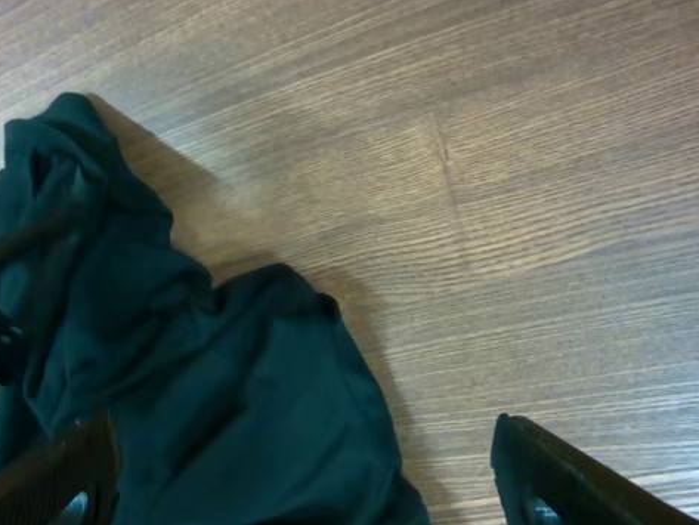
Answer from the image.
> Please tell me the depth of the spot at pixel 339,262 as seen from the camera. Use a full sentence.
The distance between the lens and the spot at pixel 339,262 is 0.293 meters.
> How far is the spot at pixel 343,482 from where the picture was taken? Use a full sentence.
The spot at pixel 343,482 lies at roughly 0.279 meters from the camera.
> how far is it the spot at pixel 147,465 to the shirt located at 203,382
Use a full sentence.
The spot at pixel 147,465 and the shirt located at 203,382 sit about 0.063 meters from each other.
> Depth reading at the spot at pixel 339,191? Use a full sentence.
The range from the camera to the spot at pixel 339,191 is 0.292 meters.
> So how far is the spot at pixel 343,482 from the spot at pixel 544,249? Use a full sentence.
From the spot at pixel 343,482 to the spot at pixel 544,249 it is 0.175 meters.
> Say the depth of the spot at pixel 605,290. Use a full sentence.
The distance between the lens and the spot at pixel 605,290 is 0.264 meters.
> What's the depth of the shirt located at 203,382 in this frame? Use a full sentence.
In this image, the depth of the shirt located at 203,382 is roughly 0.291 meters.
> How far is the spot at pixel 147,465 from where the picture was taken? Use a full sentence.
The scene depth at the spot at pixel 147,465 is 0.289 meters.
